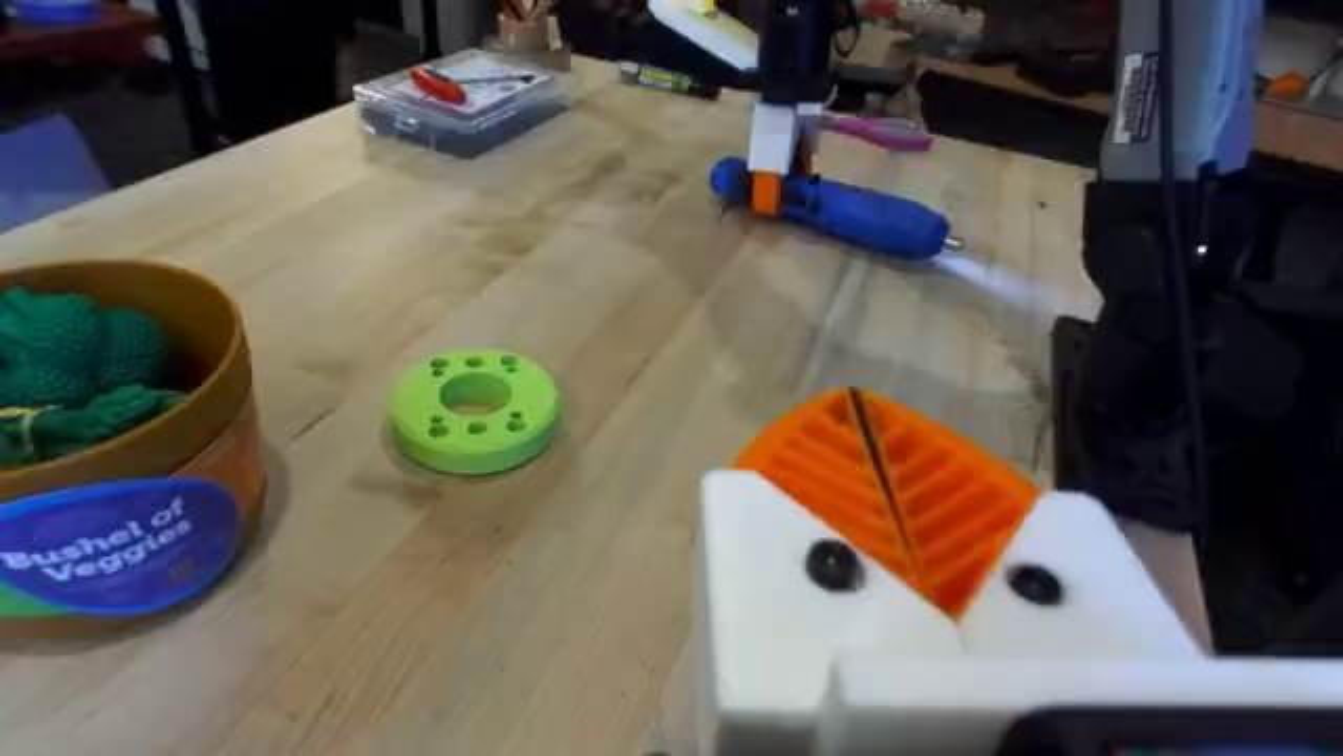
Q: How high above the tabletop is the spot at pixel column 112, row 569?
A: It's 4.3 cm up.
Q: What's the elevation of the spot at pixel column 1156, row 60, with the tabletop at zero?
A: Its height is 20.4 cm.
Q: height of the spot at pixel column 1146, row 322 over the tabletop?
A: Its height is 8.6 cm.
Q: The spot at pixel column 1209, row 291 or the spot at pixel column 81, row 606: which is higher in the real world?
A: The spot at pixel column 1209, row 291 is higher.
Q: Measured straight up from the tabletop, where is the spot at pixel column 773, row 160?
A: Its height is 5.9 cm.
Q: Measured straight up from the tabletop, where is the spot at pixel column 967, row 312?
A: It's 0.0 cm up.
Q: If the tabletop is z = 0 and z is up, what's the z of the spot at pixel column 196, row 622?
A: Its height is 0.0 cm.
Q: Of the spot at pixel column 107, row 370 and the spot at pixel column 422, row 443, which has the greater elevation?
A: The spot at pixel column 107, row 370 is higher.
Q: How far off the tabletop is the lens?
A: It's 28.0 cm up.
